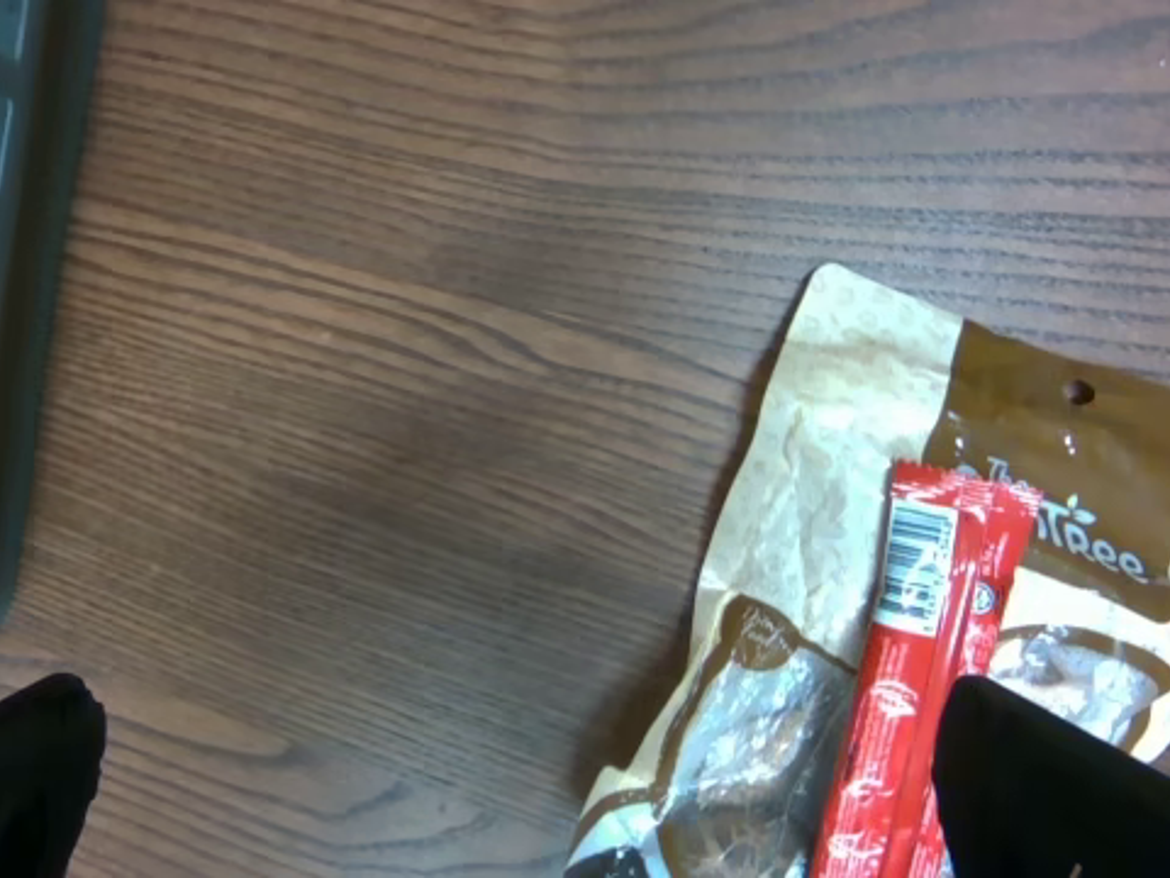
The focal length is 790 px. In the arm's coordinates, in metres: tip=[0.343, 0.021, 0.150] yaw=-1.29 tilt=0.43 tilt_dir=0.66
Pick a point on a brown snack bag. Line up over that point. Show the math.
Brown snack bag: at (1144, 606)
Spot straight below the gripper: (584, 521)
Gap right in the picture ≈ 0.148 m
Gap up in the picture ≈ -0.014 m
Picture right, in the arm's axes = (cos(yaw), sin(yaw)) = (cos(-1.29), sin(-1.29)) = (0.277, -0.961)
Picture up, in the arm's axes = (-sin(yaw), cos(yaw)) = (0.961, 0.277)
Move = gap right × picture right + gap up × picture up = 0.148 × (0.277, -0.961) + (-0.014) × (0.961, 0.277) = (0.028, -0.146) m
New position = tip + move = (0.343, 0.021) + (0.028, -0.146) = (0.371, -0.125) m
Distance to move = √(0.028² + (-0.146)²) = 0.149 m
Lined up already (within 0.02 m)? 0.149 ≥ 0.02, so no
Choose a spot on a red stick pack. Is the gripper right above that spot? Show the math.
Red stick pack: at (959, 515)
Spot straight below the gripper: (584, 521)
Gap right in the picture ≈ 0.097 m
Gap up in the picture ≈ 0.011 m
Picture right, in the arm's axes = (cos(yaw), sin(yaw)) = (cos(-1.29), sin(-1.29)) = (0.277, -0.961)
Picture up, in the arm's axes = (-sin(yaw), cos(yaw)) = (0.961, 0.277)
Move = gap right × picture right + gap up × picture up = 0.097 × (0.277, -0.961) + 0.011 × (0.961, 0.277) = (0.037, -0.090) m
New position = tip + move = (0.343, 0.021) + (0.037, -0.090) = (0.380, -0.069) m
Distance to move = √(0.037² + (-0.090)²) = 0.097 m
Lined up (within 0.02 m)? 0.097 ≥ 0.02, so no
